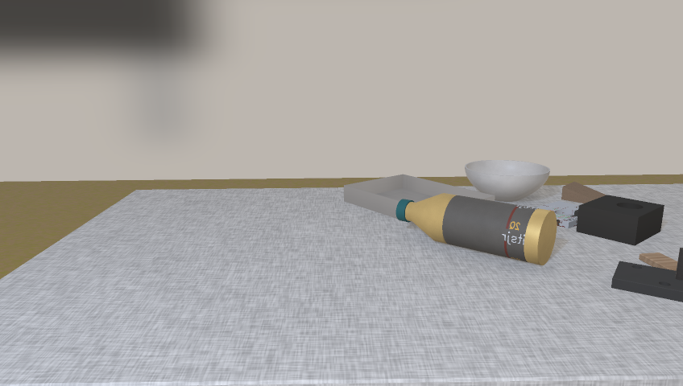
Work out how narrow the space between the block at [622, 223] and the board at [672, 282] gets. ~10 centimetres
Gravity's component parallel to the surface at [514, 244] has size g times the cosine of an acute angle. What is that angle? ~9 degrees
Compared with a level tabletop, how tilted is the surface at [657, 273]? ~0 degrees
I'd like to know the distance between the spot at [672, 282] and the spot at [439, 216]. ~25 centimetres
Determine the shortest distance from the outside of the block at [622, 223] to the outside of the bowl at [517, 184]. ~10 centimetres
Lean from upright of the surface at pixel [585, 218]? ~0 degrees
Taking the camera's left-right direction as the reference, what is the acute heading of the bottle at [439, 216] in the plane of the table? ~39 degrees
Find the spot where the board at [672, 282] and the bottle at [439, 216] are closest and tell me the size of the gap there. ~7 centimetres
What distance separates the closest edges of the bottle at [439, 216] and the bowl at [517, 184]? ~16 centimetres
